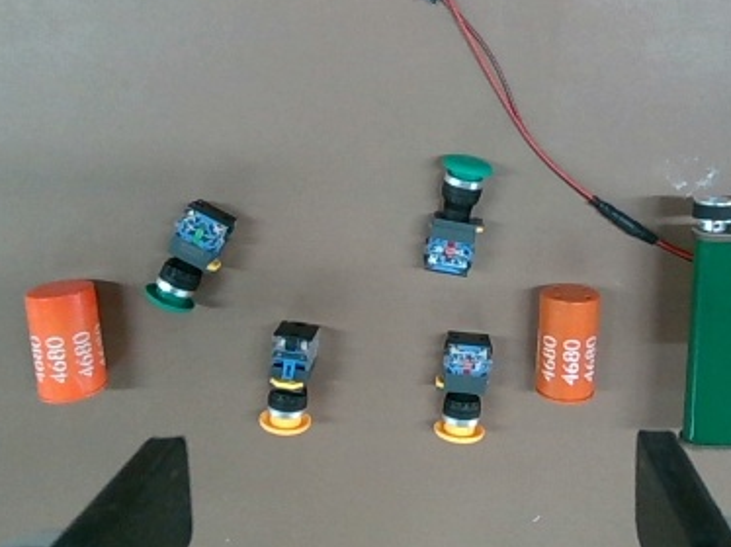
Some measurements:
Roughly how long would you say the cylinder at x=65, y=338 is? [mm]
About 89 millimetres.
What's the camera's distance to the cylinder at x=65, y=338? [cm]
Maybe 54.7 centimetres.
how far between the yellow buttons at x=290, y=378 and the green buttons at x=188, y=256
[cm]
Around 11.6 centimetres.
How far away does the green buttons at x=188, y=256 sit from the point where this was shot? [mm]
About 552 millimetres.
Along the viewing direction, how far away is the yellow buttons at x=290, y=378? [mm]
It's roughly 559 millimetres from the lens.
